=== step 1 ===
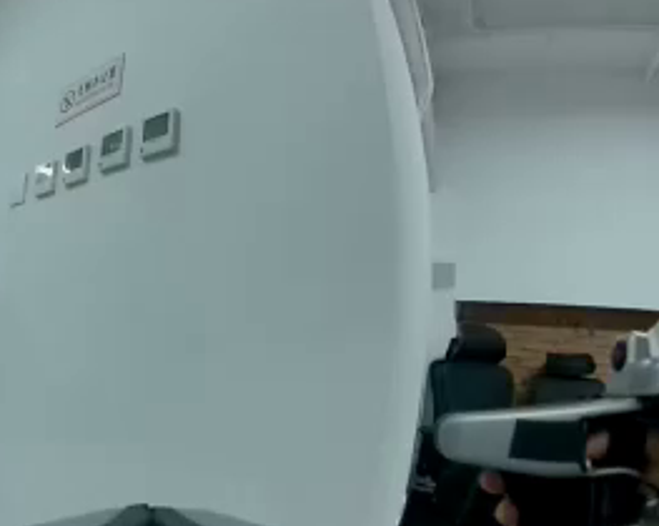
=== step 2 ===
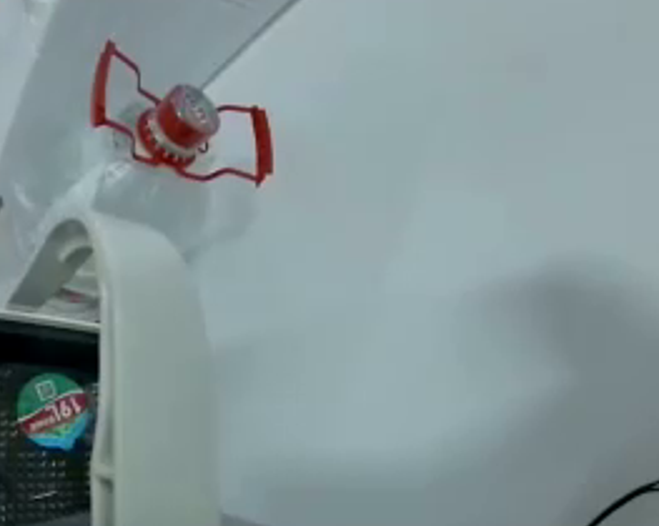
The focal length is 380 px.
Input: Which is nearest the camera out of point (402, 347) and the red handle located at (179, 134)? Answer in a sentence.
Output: The closer one is the red handle located at (179, 134).
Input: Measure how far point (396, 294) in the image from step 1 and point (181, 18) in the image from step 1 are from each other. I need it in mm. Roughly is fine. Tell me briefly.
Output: roughly 711mm
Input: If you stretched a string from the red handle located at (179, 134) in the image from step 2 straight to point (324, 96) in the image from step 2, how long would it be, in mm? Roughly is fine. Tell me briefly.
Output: Straight line: 215mm.
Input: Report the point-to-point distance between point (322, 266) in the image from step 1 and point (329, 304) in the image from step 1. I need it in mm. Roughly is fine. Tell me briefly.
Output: About 53mm.
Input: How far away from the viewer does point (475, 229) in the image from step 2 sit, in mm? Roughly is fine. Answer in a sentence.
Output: It's about 429mm away.
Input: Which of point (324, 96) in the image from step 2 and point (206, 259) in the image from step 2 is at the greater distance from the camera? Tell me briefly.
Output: Point (206, 259) in the image from step 2.
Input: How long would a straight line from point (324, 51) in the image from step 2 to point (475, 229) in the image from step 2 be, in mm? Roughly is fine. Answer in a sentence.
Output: That's roughly 278mm.
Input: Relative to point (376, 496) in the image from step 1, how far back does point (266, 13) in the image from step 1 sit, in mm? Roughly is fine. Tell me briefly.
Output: About 185mm.
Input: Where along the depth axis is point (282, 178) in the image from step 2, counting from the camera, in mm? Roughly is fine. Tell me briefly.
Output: Looks like 540mm.
